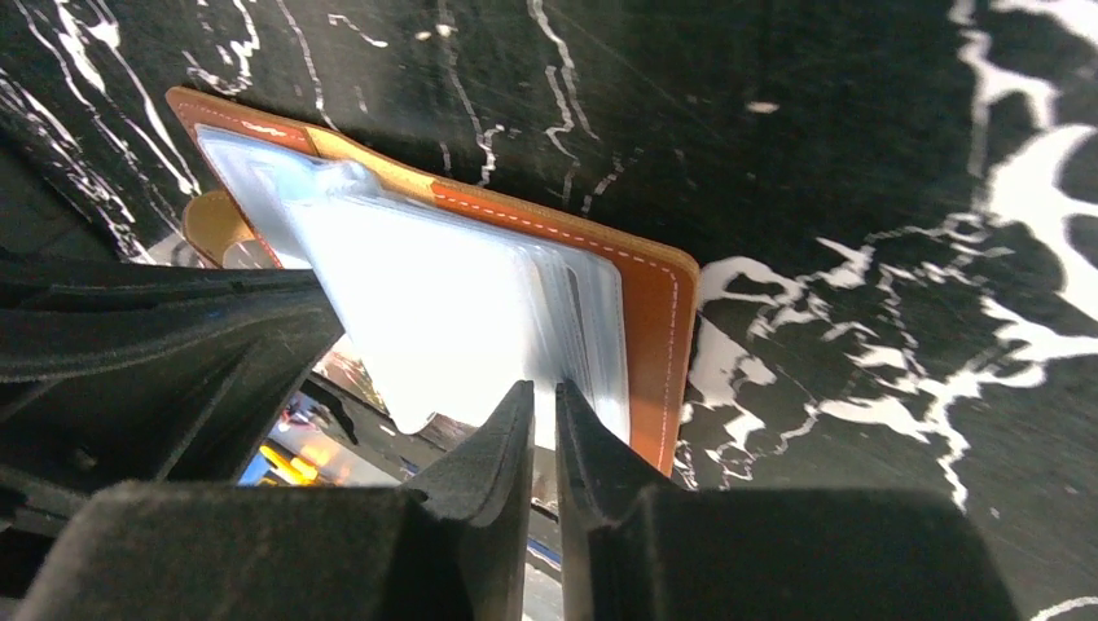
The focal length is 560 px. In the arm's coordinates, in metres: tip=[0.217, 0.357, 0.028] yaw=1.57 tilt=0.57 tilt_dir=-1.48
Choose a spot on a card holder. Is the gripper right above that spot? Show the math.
Card holder: pixel (657, 271)
Where the gripper would land: (566, 355)
Gap right in the image ≈ 0.021 m
Gap up in the image ≈ 0.051 m
Image right, in the arm's axes = (cos(yaw), sin(yaw)) = (cos(1.57), sin(1.57)) = (0.001, 1.000)
Image up, in the arm's axes = (-sin(yaw), cos(yaw)) = (-1.000, 0.001)
Move = gap right × image right + gap up × image up = 0.021 × (0.001, 1.000) + 0.051 × (-1.000, 0.001) = (-0.051, 0.021) m
New position = tip + move = (0.217, 0.357) + (-0.051, 0.021) = (0.166, 0.378) m
Distance to move = √((-0.051)² + 0.021²) = 0.055 m
Lined up (within 0.02 m)? 0.055 ≥ 0.02, so no
